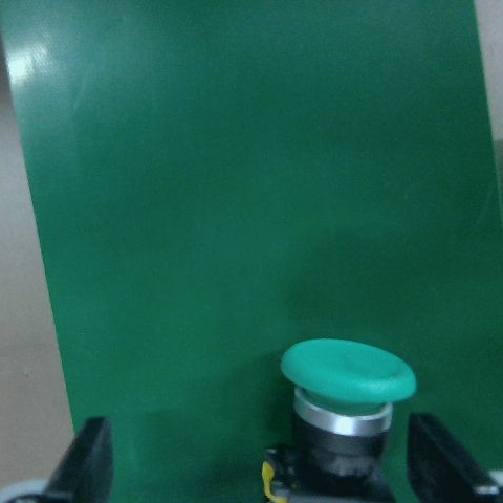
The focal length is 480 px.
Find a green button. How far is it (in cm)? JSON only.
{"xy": [348, 376], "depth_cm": 13.7}
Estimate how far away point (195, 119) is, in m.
0.15
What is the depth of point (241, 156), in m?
0.15
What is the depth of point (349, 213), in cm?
15.4
